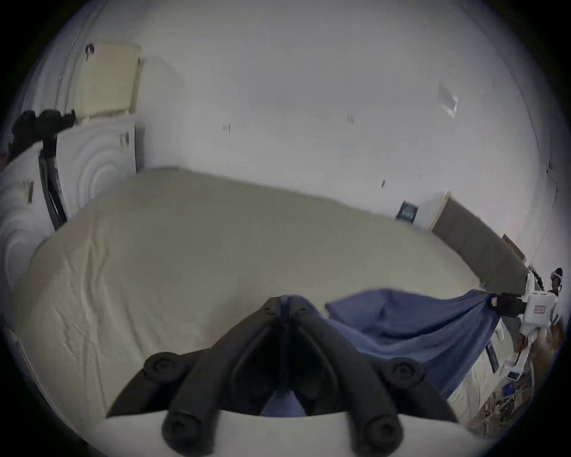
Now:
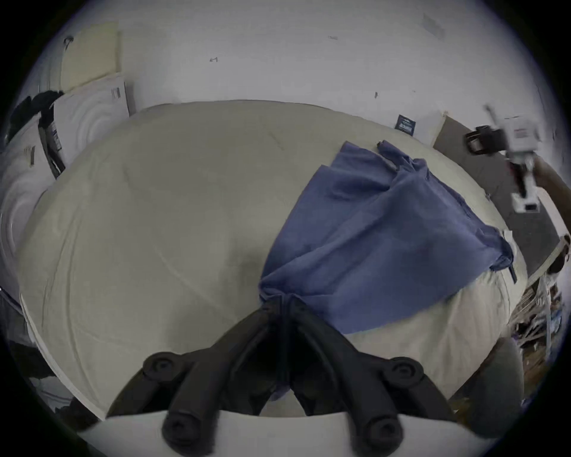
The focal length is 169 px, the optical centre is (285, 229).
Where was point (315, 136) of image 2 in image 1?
[320, 282]
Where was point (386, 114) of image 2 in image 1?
[390, 203]
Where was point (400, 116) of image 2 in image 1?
[403, 203]
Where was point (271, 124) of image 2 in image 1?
[276, 260]
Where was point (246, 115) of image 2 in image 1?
[250, 233]
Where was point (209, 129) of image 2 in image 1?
[211, 263]
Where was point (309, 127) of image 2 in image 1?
[314, 260]
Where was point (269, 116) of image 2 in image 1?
[274, 237]
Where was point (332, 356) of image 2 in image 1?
on the gripper
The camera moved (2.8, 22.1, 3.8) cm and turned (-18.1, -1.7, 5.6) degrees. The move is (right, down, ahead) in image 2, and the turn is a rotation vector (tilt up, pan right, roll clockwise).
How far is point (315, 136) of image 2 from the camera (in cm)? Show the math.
Match in image 1: (320, 282)
Lens distortion: too large to triangulate
Depth by eye ≈ 37.2 cm
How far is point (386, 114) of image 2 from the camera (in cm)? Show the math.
Match in image 1: (390, 203)
Lens distortion: too large to triangulate
Depth by eye ≈ 82.3 cm
